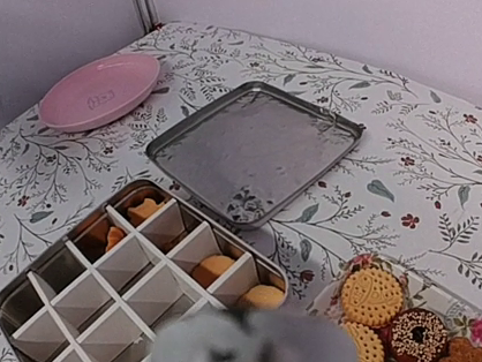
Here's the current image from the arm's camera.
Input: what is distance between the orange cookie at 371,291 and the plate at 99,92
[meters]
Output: 0.499 meters
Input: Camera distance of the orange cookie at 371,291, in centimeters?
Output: 28.4 centimeters
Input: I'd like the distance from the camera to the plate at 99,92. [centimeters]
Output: 55.6 centimeters
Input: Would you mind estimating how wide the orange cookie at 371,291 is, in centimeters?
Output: 4.7 centimeters
